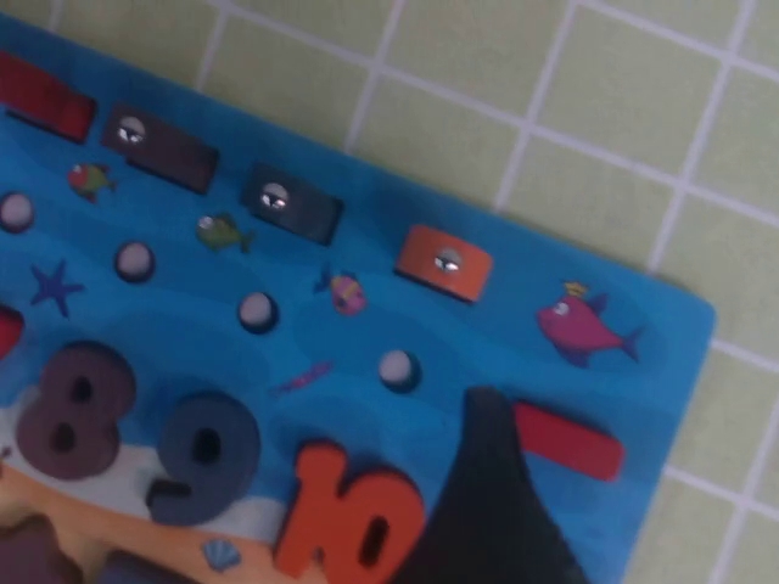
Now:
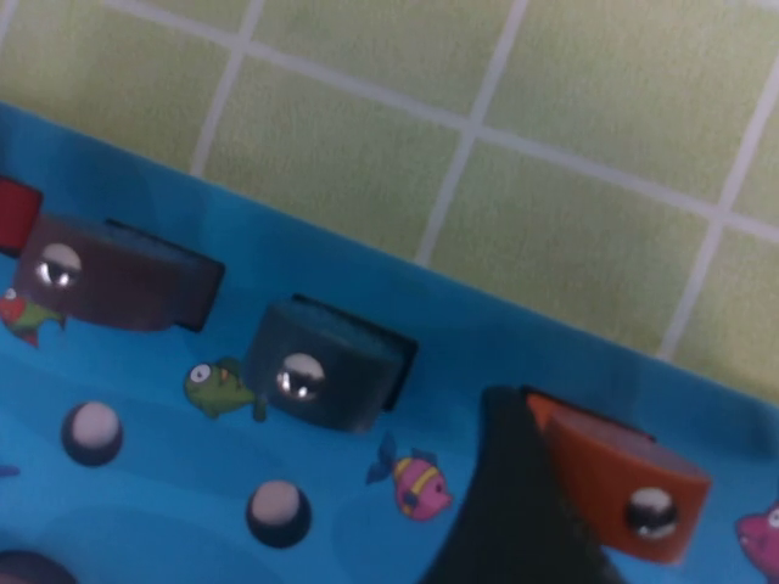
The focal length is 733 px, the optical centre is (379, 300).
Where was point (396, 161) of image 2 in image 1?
[328, 86]
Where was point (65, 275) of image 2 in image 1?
[136, 136]
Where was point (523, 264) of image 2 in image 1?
[408, 154]
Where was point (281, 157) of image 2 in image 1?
[253, 82]
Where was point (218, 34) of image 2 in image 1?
out of view
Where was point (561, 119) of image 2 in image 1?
[433, 63]
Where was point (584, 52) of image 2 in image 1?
[448, 21]
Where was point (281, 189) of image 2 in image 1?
[253, 102]
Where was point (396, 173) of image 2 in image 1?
[328, 94]
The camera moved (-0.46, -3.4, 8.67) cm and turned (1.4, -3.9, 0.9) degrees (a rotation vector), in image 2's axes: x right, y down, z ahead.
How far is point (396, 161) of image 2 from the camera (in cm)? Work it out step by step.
In image 1: (328, 86)
Lens distortion: small
Corrected for the turn = (328, 86) rotated by (-1.4, 3.9, -0.9) degrees = (375, 106)
Shift in y = 106 - 161 = -55 px
Pixels from centre = 106 - 300 = -194 px
Depth = (focal length × move down - pixels from centre × move ahead) / shift = (733 × (-3.4) - (-194) × 8.67) / (-55) = (-2492.2 - (-1681.98)) / (-55) = -810.22 / (-55) = 14.7 cm
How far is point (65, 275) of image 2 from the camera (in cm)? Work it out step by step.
In image 1: (136, 136)
Lens distortion: small
Corrected for the turn = (136, 136) rotated by (-1.4, 3.9, -0.9) degrees = (189, 161)
Shift in x = 189 - 65 = 124 px
Pixels from centre = 189 - 379 = -190 px
Depth = (focal length × move right - pixels from centre × move ahead) / shift = (733 × (-0.46) - (-190) × 8.67) / 124 = (-337.18 - (-1647.3)) / 124 = 1310.12 / 124 = 10.6 cm
